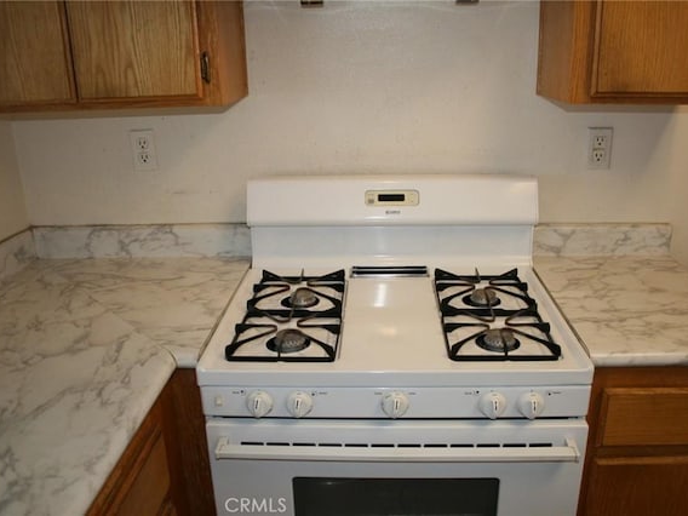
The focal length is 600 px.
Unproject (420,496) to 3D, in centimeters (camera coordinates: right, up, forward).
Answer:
(17, -53, 133)

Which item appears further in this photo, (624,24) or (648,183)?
(648,183)

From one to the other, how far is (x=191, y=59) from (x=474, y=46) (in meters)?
0.78

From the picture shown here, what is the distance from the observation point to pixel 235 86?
1595 mm

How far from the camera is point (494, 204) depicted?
1.65 m

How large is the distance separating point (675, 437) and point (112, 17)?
1556 mm

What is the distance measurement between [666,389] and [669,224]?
0.70m

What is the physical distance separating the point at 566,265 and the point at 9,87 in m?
1.52

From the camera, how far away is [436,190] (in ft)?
5.44

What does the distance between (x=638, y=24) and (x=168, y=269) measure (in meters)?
1.37

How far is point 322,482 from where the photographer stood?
52.8 inches

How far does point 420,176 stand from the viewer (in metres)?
1.70

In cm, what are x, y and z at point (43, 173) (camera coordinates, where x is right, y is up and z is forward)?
(-91, 25, 184)

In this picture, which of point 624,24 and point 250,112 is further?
point 250,112

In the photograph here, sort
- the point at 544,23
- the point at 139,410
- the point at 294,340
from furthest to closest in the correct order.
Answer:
the point at 544,23, the point at 294,340, the point at 139,410

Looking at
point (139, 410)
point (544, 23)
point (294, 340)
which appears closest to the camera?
point (139, 410)

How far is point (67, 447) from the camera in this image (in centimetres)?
95

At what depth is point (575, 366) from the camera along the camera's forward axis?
4.05 feet

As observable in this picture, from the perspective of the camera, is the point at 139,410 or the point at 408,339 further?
the point at 408,339

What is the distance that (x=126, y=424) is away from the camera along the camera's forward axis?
1017 millimetres

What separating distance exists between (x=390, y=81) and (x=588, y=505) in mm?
1200

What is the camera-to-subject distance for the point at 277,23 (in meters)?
1.67

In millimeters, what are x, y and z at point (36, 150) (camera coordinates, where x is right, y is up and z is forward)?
(-918, 321, 1816)
